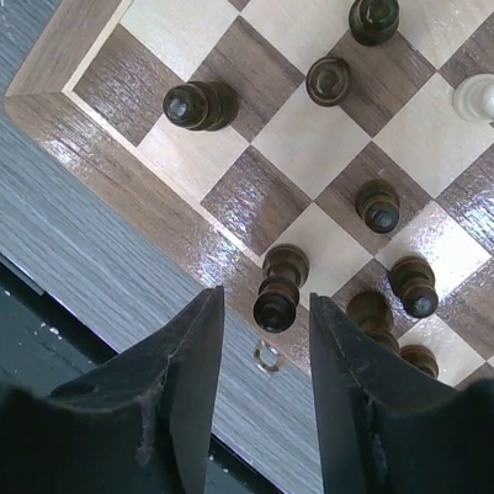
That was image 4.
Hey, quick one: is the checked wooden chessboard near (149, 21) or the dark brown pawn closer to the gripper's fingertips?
The dark brown pawn.
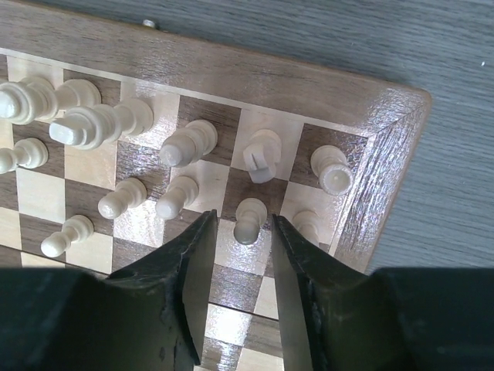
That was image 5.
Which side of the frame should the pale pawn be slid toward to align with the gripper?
Right.
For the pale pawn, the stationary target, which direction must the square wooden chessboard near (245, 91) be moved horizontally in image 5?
Left.
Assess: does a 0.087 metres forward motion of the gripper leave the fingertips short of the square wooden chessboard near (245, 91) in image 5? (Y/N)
N.
